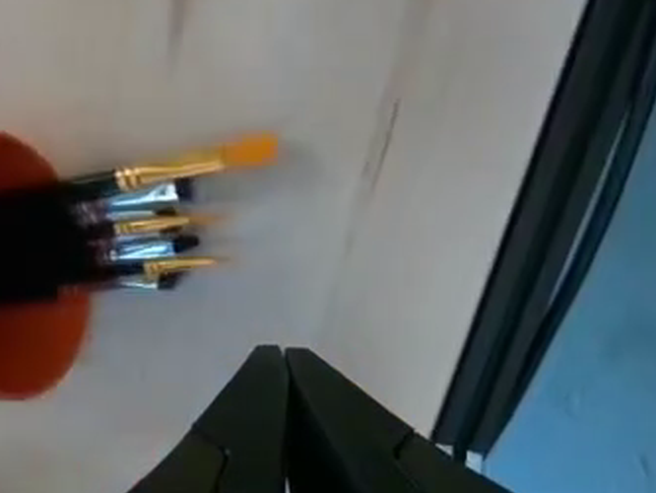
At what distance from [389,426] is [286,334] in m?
0.17

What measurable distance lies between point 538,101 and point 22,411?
0.782 ft

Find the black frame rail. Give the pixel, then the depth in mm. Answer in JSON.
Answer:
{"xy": [550, 206], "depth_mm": 231}

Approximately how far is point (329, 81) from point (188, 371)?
126 mm

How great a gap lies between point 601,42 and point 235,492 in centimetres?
20.0

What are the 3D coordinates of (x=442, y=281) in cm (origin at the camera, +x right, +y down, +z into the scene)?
(4.0, 1.3, 24.1)

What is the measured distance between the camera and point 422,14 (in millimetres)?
211

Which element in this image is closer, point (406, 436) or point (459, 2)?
point (406, 436)

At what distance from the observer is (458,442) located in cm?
26.3

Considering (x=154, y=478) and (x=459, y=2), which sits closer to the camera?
(x=154, y=478)

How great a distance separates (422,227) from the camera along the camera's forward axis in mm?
234

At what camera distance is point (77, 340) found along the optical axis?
0.22 meters

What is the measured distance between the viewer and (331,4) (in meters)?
0.21

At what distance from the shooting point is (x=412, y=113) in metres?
0.22

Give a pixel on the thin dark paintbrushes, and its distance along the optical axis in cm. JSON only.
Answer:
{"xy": [158, 213], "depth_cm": 22.6}

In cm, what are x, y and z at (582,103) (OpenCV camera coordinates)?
(7.9, -4.5, 22.0)

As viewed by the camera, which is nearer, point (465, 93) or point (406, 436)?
point (406, 436)

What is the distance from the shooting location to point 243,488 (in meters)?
0.06

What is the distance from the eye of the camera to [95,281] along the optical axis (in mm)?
229
